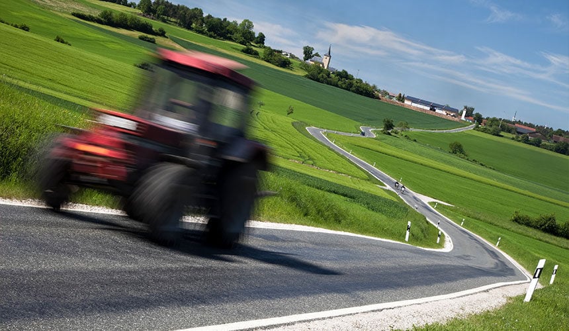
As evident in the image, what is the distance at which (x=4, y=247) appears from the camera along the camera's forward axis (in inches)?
226

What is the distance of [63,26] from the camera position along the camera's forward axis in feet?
235

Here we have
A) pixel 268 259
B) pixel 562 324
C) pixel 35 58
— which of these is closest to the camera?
pixel 268 259

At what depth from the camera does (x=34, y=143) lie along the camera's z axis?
988 centimetres

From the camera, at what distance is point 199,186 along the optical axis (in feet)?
25.5

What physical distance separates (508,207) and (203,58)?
70.6m

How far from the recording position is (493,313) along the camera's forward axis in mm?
11344

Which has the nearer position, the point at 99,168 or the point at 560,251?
the point at 99,168

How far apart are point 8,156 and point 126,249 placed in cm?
387

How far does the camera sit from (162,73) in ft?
25.7

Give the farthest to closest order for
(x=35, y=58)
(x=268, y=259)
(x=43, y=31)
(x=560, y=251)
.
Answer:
(x=43, y=31), (x=560, y=251), (x=35, y=58), (x=268, y=259)

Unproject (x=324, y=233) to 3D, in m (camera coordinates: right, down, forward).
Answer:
(1.13, 1.92, 15.36)

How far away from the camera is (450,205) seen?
64.3m

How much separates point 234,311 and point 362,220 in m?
17.8

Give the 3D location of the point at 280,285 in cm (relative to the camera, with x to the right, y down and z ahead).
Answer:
(-5, 175, 791)

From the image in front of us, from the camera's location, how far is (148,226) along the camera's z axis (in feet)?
24.0

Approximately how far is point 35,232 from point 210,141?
261 centimetres

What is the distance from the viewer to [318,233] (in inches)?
587

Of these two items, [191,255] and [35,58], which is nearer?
[191,255]

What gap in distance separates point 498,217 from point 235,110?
6134cm

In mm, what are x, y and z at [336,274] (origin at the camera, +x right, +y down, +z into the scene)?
(971, 2034, 10133)

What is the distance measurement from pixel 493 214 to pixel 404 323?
2406 inches
